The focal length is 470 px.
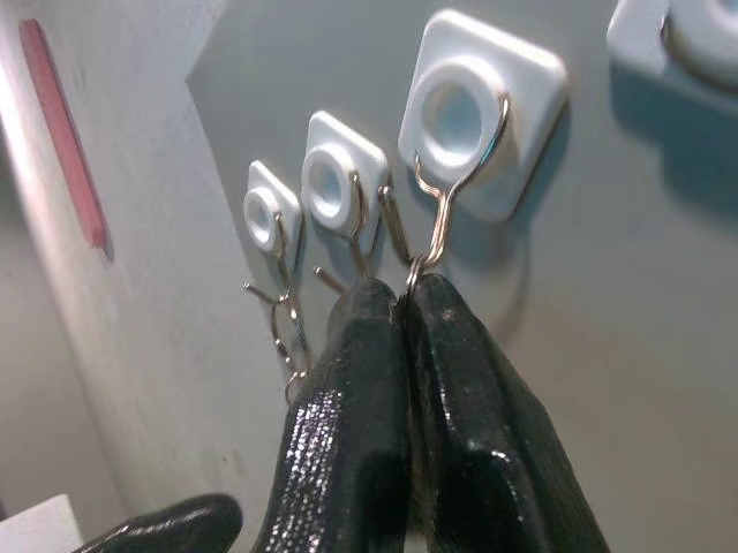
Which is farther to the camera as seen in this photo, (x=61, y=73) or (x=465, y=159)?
(x=61, y=73)

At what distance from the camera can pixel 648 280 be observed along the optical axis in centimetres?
9.4

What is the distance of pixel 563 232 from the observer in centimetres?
10.6

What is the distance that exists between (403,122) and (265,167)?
95 mm

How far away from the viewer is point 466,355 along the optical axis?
6.9 centimetres

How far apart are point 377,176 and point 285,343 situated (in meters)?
0.135

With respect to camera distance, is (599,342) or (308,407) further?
(599,342)

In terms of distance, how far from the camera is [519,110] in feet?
0.335

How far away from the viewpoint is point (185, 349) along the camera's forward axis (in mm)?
456

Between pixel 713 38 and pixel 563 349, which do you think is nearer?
pixel 713 38

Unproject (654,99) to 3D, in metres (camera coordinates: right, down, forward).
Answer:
(0.052, -0.030, 0.084)

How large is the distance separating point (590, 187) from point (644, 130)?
1.5cm

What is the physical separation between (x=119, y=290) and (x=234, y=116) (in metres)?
0.503

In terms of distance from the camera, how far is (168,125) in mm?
305

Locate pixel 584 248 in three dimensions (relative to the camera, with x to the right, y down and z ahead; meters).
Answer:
(0.047, -0.005, 0.103)

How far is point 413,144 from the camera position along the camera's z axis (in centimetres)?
12.9

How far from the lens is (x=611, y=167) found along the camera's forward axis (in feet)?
0.307
